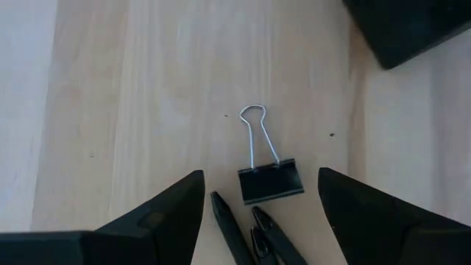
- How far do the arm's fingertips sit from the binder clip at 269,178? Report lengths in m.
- Approximately 0.030 m.
